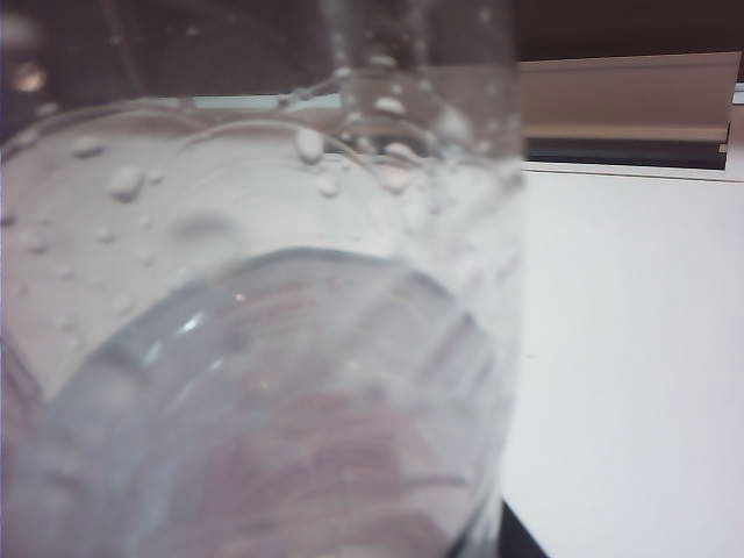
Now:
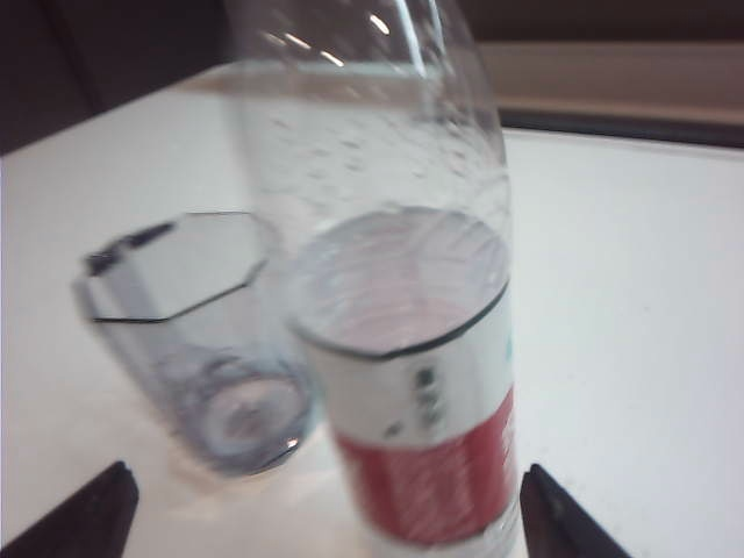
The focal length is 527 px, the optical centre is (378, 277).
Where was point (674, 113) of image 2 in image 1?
[573, 131]
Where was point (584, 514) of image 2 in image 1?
on the gripper
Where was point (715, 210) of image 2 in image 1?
[611, 234]
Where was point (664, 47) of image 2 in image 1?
[556, 62]
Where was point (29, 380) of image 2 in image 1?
out of view
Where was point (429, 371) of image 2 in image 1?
moved
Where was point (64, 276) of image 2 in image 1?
out of view
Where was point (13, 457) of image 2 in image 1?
out of view
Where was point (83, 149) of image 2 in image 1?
out of view
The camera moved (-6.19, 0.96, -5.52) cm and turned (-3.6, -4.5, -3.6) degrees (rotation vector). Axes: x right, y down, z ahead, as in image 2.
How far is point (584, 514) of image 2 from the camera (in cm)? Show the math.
Same point in image 1: it moves with the camera, so can't triangulate
Estimated depth: about 8.8 cm
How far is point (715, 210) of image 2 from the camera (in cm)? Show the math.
Same point in image 1: (611, 234)
Lens distortion: small
Without the rotation = (611, 234) rotated by (3.6, 4.5, 3.6) degrees = (668, 215)
Parallax in x = 668 - 715 = -47 px
Pixels from centre = 668 - 378 = 290 px
Depth = (focal length * move right - pixels from centre * move ahead) / parallax = (527 * (-6.19) - 290 * (-5.52)) / (-47) = (-3262.13 - (-1600.8)) / (-47) = -1661.33 / (-47) = 35.3 cm
